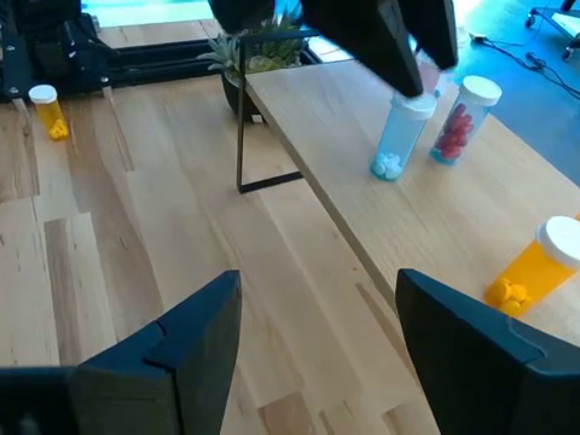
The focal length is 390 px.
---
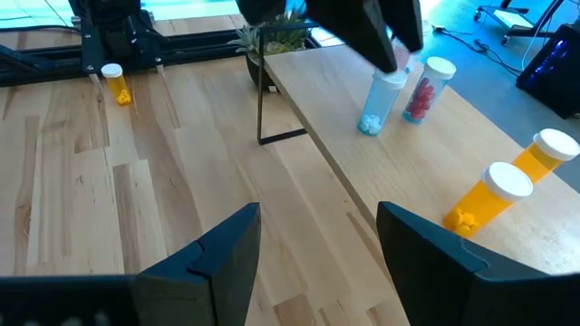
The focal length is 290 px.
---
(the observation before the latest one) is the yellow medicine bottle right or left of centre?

left

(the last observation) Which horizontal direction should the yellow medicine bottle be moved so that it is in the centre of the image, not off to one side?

right

